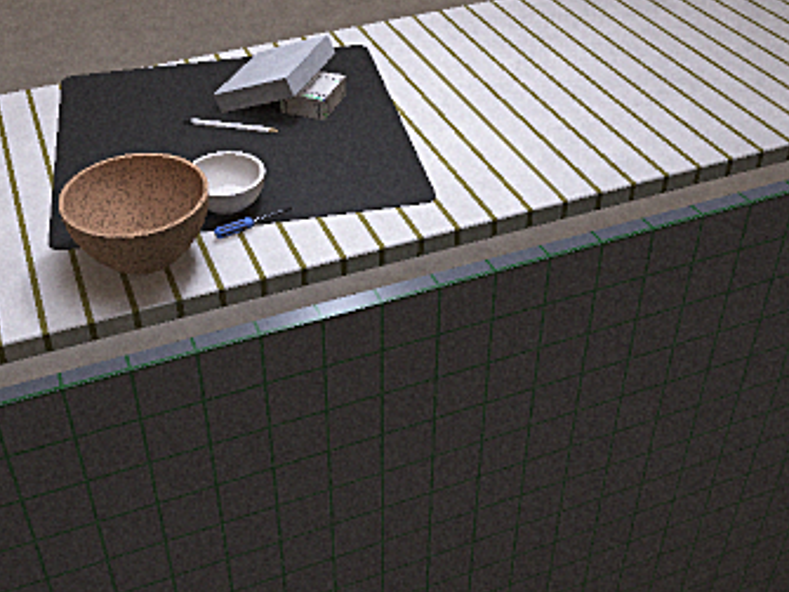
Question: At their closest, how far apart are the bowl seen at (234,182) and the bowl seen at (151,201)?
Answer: 1.5 cm

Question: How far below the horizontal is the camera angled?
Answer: 40°

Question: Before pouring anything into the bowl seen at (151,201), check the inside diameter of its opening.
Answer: 15.3 cm

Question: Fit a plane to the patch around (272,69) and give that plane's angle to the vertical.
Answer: 68°

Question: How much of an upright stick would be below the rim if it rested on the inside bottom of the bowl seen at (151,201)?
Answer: 7.9 cm

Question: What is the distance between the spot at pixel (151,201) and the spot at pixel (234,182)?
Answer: 11.8 cm

